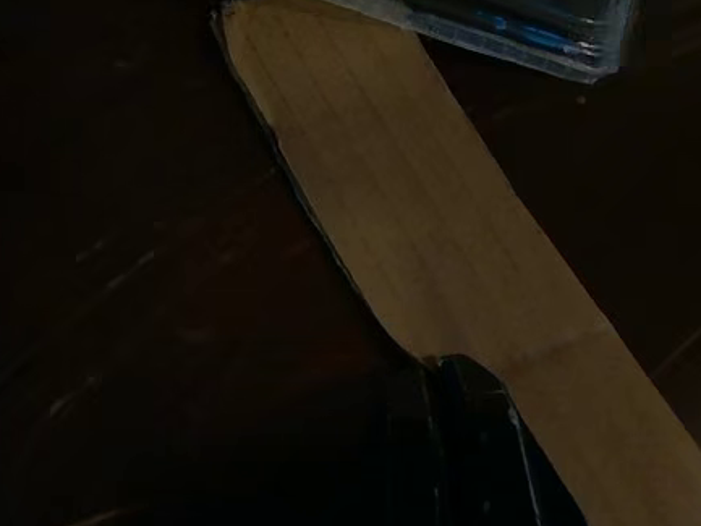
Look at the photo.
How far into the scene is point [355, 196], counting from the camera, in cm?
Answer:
Estimated at 10.9 centimetres.
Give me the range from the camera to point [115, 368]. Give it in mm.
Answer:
I'd estimate 96 millimetres.
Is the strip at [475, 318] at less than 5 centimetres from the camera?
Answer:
no
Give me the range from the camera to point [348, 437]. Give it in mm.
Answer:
Maybe 100 millimetres.
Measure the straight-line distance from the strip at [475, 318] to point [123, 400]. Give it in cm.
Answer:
It comes to 5.5 centimetres.
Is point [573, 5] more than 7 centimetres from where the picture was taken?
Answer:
yes
